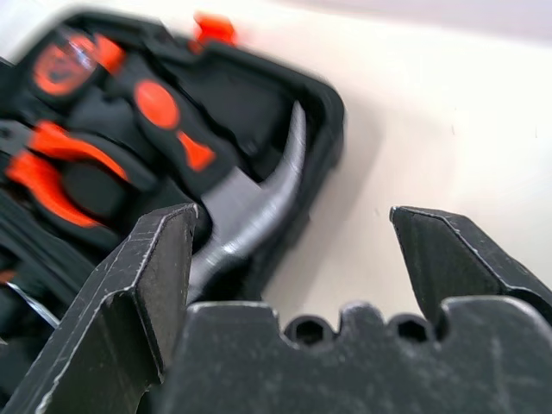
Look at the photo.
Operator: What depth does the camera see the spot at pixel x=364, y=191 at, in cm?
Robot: Approximately 17.4 cm.
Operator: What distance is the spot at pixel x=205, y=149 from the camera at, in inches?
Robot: Around 7.0 in.
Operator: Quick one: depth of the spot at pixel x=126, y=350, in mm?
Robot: The depth is 61 mm.
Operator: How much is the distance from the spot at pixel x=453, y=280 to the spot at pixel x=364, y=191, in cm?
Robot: About 10.2 cm.
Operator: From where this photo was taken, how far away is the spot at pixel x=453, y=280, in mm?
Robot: Maybe 74 mm.
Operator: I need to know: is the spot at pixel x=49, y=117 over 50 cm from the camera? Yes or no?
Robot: no
